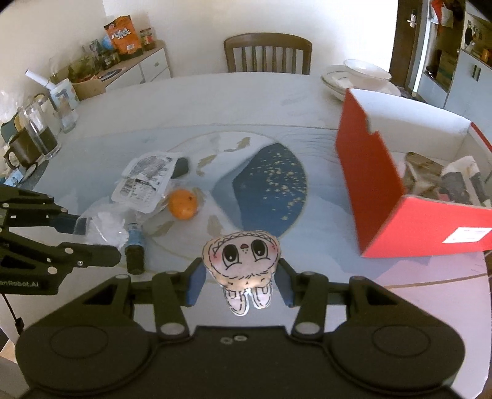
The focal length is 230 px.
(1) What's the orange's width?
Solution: 1.4 in.
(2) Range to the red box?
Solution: 11.8 in.
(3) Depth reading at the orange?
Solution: 10.2 in.
